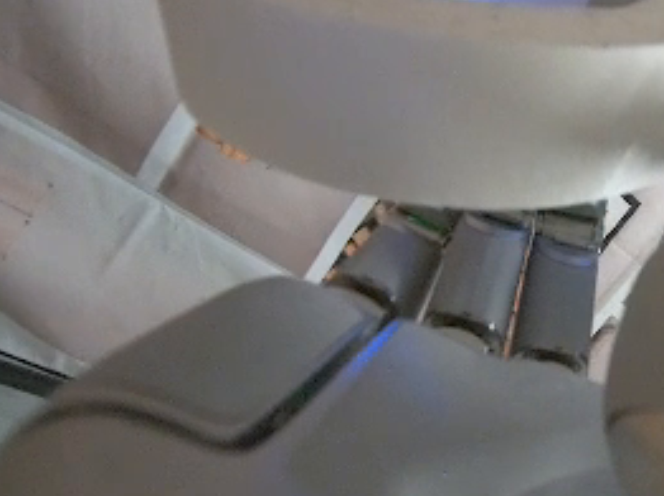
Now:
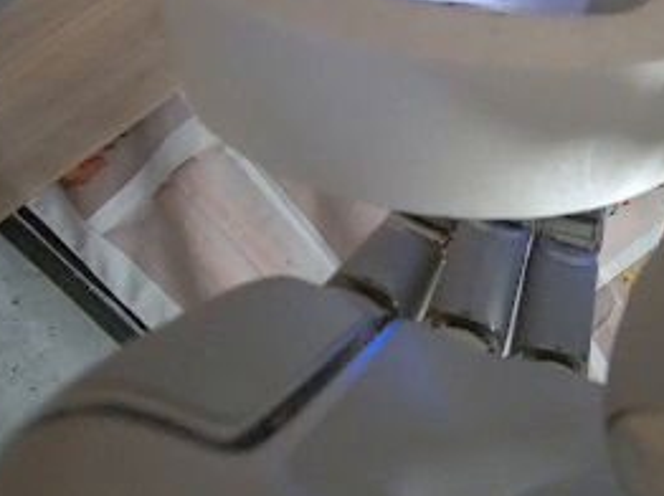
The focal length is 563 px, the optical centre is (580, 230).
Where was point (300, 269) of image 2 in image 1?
[70, 194]
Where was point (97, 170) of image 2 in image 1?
out of view
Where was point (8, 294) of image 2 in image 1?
out of view
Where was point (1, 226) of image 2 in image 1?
out of view
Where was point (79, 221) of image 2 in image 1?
out of view
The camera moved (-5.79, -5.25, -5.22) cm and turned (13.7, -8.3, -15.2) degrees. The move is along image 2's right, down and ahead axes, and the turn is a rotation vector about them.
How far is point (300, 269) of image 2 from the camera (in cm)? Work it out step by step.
Same point in image 1: (70, 194)
Lens distortion: small
Without the rotation = (70, 194) rotated by (-13.7, 8.3, 15.2) degrees = (213, 217)
Parallax in x = 213 - 300 = -87 px
Pixels from centre = 213 - 580 = -367 px
Depth = (focal length * move right - pixels from centre * move ahead) / parallax = (563 * (-5.79) - (-367) * (-5.22)) / (-87) = (-3259.77 - 1915.74) / (-87) = -5175.51 / (-87) = 59.5 cm
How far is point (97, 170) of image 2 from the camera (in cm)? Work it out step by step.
Same point in image 1: out of view, so can't triangulate
Estimated depth: about 55.2 cm
